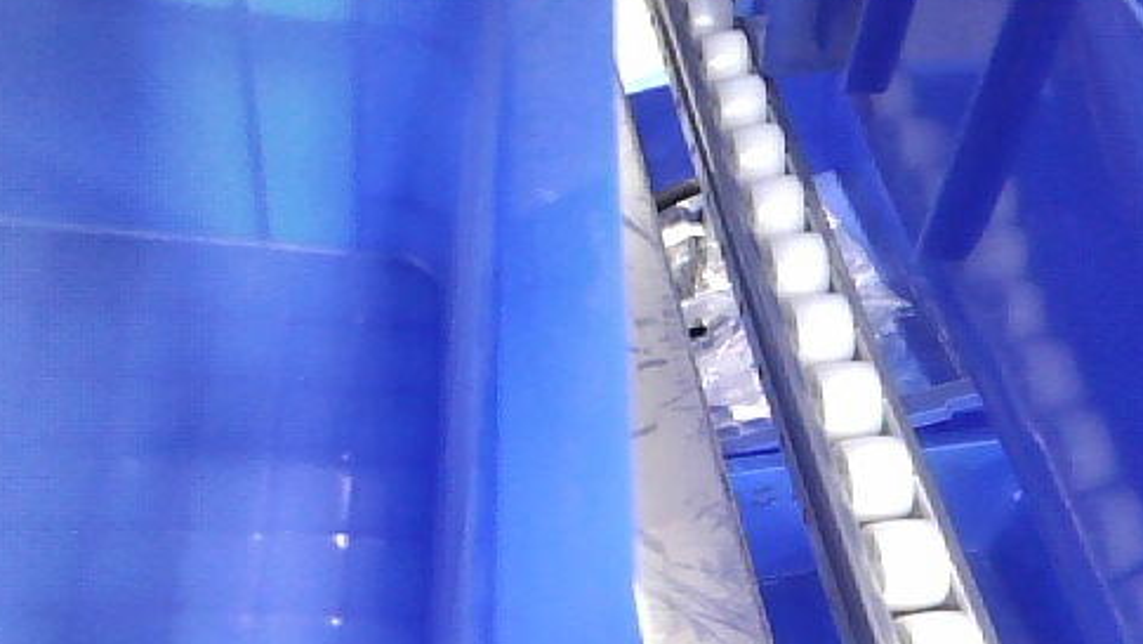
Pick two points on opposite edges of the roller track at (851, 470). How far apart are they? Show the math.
Real span ≈ 4.5 cm
Edges: (800, 491), (918, 444)
Apparent span = √((918 − 800)² + (491 − 444)²) = 127 px
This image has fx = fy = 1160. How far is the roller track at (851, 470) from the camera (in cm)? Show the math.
Distance from the camera = focal length × real span ÷ apparent span = 1160 × 4.5 ÷ 127 = 41.1 cm
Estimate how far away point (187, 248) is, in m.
0.330
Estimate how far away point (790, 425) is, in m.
0.443
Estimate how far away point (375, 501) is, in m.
0.304
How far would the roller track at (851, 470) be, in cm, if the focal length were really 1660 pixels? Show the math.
Distance from the camera = focal length × real span ÷ apparent span = 1660 × 4.5 ÷ 127 = 58.8 cm
